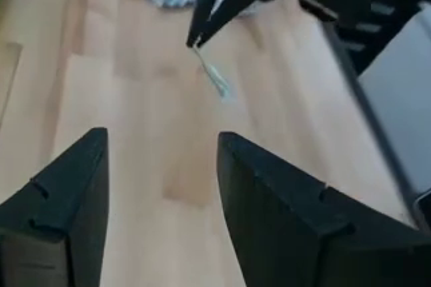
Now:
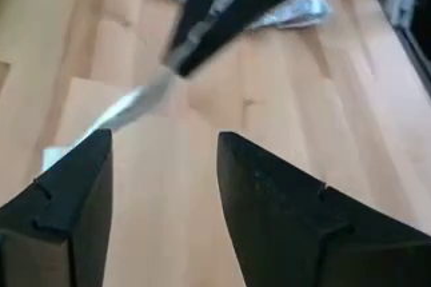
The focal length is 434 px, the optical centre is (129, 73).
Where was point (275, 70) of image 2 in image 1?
[222, 47]
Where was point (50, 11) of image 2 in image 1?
[47, 5]
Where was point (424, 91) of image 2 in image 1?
[335, 62]
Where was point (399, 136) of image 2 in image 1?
[312, 94]
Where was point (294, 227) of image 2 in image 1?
on the gripper
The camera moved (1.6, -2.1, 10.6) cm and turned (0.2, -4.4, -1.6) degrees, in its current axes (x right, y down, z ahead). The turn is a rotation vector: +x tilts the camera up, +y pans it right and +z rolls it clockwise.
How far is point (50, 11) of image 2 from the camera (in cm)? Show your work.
Match in image 1: (47, 5)
Lens distortion: small
Without the rotation = (47, 5) rotated by (-0.2, 4.4, 1.6) degrees = (83, 6)
Parallax in x = 83 - 50 = 33 px
Pixels from centre = 83 - 129 = -46 px
Depth = (focal length * move right - pixels from centre * move ahead) / parallax = (434 * 1.6 - (-46) * 10.6) / 33 = (694.4 - (-487.6)) / 33 = 1182 / 33 = 35.8 cm
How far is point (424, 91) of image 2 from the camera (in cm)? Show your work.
Match in image 1: (335, 62)
Lens distortion: too large to triangulate
Depth by eye ≈ 39.4 cm
